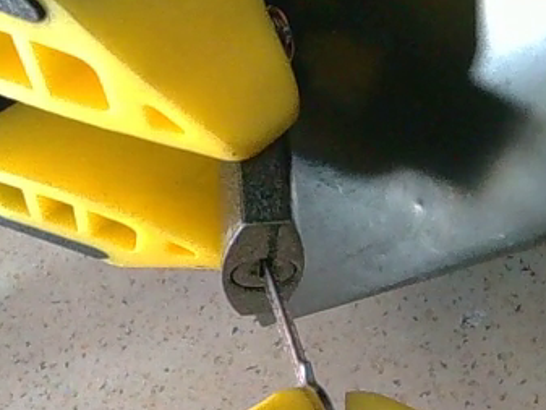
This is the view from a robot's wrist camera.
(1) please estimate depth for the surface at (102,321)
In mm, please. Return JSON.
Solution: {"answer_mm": 367}
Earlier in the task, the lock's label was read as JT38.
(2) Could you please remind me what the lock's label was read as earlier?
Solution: JT38
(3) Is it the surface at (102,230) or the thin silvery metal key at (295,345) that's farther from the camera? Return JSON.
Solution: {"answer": "surface at (102,230)"}
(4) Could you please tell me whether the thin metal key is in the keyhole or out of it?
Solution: In the keyhole
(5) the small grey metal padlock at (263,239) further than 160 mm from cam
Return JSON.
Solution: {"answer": false}
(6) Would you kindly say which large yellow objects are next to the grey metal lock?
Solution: The yellow gripper fingers are next to the grey metal lock.
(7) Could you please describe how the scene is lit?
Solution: The scene is brightly lit, with strong highlights and a dark shadow on the grey metallic surface.
